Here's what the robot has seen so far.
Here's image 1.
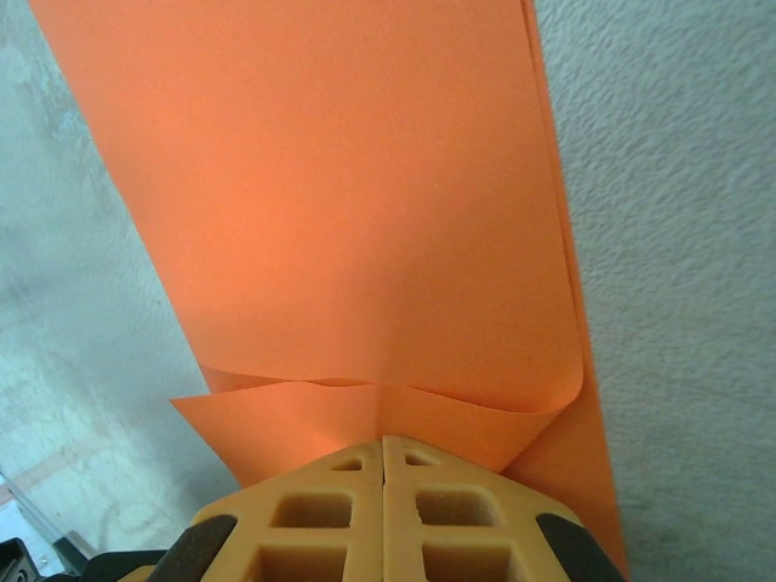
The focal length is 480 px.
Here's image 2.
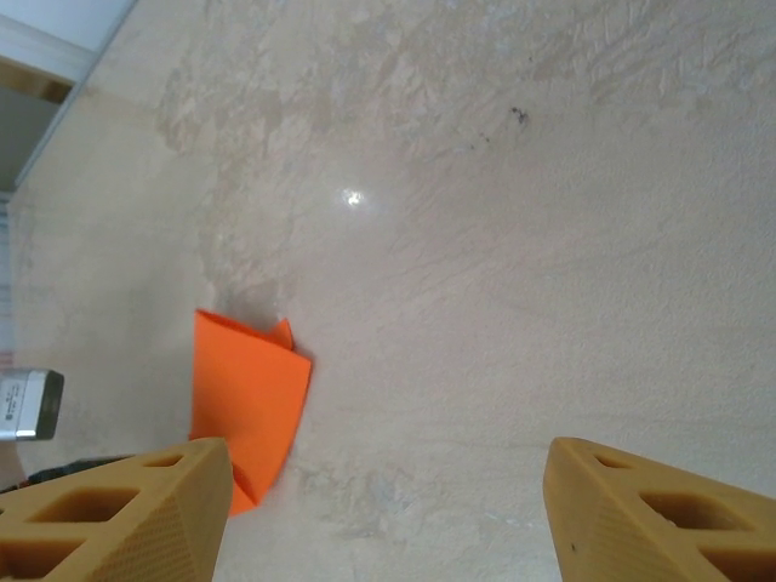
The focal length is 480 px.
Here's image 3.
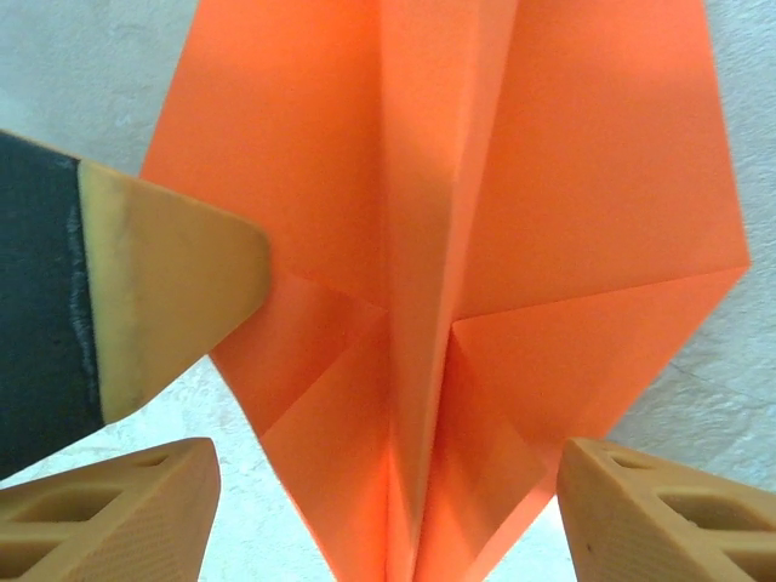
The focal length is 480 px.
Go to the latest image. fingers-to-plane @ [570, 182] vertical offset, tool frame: Up by 4.8 cm.
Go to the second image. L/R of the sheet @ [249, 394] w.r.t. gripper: Left.
